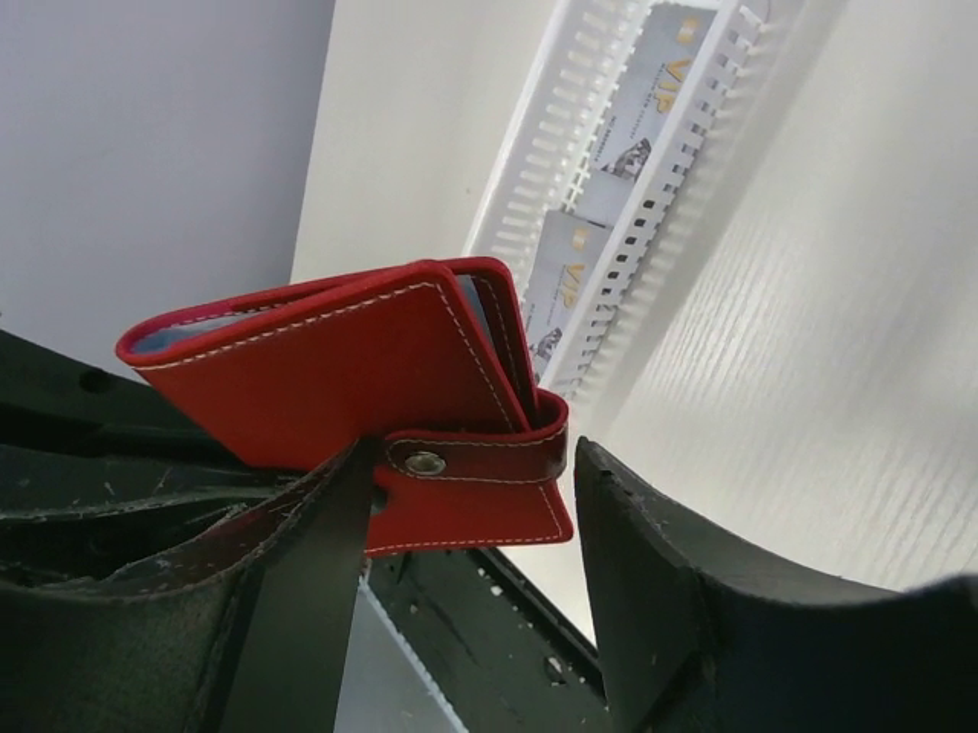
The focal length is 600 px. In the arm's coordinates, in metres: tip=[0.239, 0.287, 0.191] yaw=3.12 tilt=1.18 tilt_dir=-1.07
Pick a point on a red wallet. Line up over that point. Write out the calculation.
Red wallet: at (408, 358)
Where the gripper would land: (474, 452)
Offset right in the picture: about 0.016 m (measured parallel to the ground, though from here the point appears left of the landing spot)
Offset up in the picture: about 0.021 m
Picture right, in the arm's axes = (cos(yaw), sin(yaw)) = (cos(3.12), sin(3.12)) = (-1.000, 0.022)
Picture up, in the arm's axes = (-sin(yaw), cos(yaw)) = (-0.022, -1.000)
Move = offset right * picture right + offset up * picture up = 0.016 * (-1.000, 0.022) + 0.021 * (-0.022, -1.000) = (-0.016, -0.021) m
New position = tip + move = (0.239, 0.287) + (-0.016, -0.021) = (0.223, 0.266) m
Distance to move = sqrt((-0.016)^2 + (-0.021)^2) = 0.026 m
Already lined up (within 0.02 m)? 0.026 >= 0.02, so no
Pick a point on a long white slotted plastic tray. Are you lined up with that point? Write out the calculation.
Long white slotted plastic tray: at (541, 167)
Where the gripper would land: (474, 452)
Offset right in the picture: about -0.128 m (measured parallel to the ground, though from here the point appears right of the landing spot)
Offset up in the picture: about 0.153 m
Picture right, in the arm's axes = (cos(yaw), sin(yaw)) = (cos(3.12), sin(3.12)) = (-1.000, 0.022)
Picture up, in the arm's axes = (-sin(yaw), cos(yaw)) = (-0.022, -1.000)
Move = offset right * picture right + offset up * picture up = -0.128 * (-1.000, 0.022) + 0.153 * (-0.022, -1.000) = (0.125, -0.156) m
New position = tip + move = (0.239, 0.287) + (0.125, -0.156) = (0.364, 0.131) m
Distance to move = sqrt(0.125^2 + (-0.156)^2) = 0.200 m
Lined up (within 0.02 m)? 0.200 >= 0.02, so no
